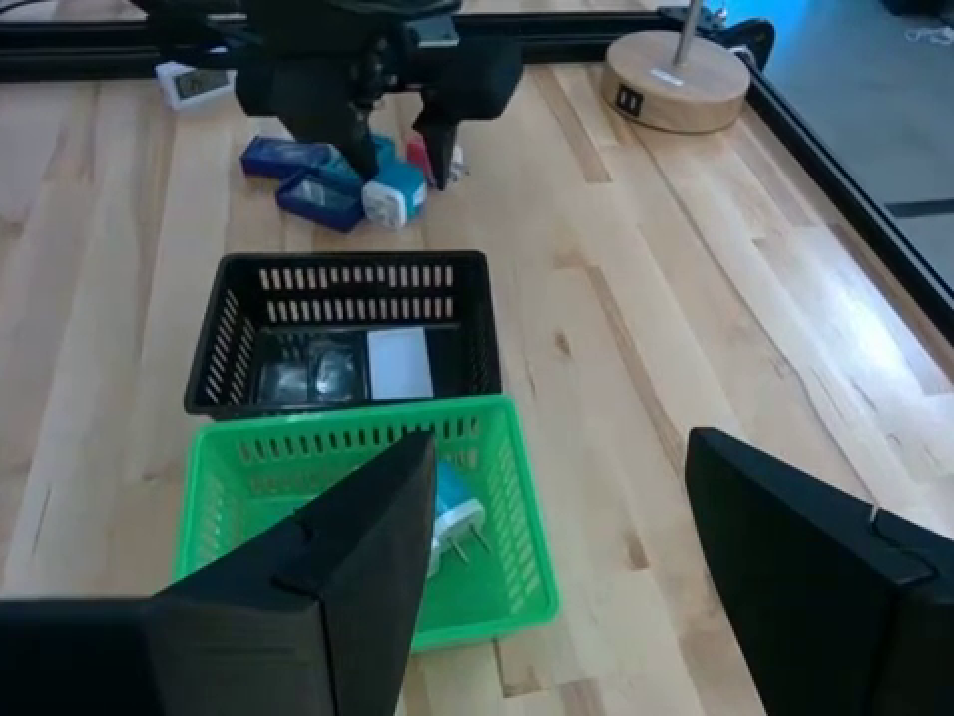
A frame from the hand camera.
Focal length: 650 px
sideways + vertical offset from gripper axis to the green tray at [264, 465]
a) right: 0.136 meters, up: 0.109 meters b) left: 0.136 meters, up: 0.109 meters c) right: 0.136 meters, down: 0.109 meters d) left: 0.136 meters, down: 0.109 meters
d) left: 0.136 meters, down: 0.109 meters
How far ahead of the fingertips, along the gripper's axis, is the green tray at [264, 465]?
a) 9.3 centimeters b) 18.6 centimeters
b) 18.6 centimeters
